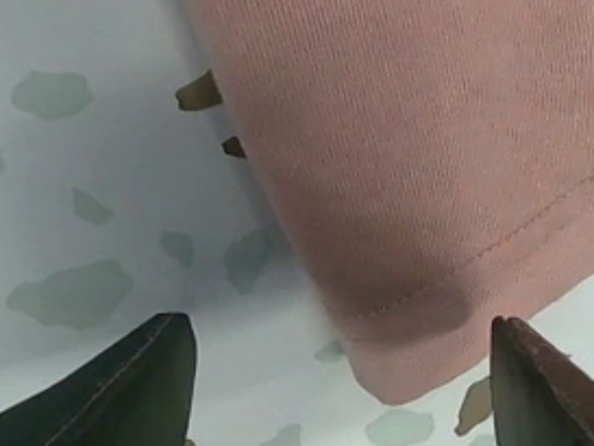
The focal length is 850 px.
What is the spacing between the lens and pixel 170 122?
0.442ft

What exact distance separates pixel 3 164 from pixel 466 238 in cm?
7.9

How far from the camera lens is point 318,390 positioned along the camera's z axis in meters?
0.184

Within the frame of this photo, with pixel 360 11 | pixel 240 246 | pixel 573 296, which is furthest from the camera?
pixel 573 296

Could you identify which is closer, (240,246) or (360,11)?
(360,11)

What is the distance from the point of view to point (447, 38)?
5.29 inches

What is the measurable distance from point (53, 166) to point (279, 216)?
0.126ft

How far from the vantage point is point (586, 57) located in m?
0.144

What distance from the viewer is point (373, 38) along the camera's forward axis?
13.1 centimetres

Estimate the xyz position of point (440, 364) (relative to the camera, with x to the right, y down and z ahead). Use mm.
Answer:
(30, 29, 174)

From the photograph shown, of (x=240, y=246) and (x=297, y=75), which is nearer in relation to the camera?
(x=297, y=75)

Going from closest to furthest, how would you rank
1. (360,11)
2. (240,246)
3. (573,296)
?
1. (360,11)
2. (240,246)
3. (573,296)

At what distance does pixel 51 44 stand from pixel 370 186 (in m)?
0.055

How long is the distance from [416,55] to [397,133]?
14 millimetres

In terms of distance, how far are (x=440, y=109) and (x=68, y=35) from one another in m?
0.059

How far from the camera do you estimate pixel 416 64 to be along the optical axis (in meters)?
0.135

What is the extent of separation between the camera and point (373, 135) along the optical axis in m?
0.139

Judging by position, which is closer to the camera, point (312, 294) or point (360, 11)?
point (360, 11)

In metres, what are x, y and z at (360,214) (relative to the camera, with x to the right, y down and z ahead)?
(0.011, -0.002, 0.148)

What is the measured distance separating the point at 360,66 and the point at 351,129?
1.1cm

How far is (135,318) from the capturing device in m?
0.158

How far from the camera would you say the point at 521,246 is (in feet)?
0.526

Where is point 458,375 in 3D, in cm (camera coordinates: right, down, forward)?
(3.5, 3.2, 18.0)
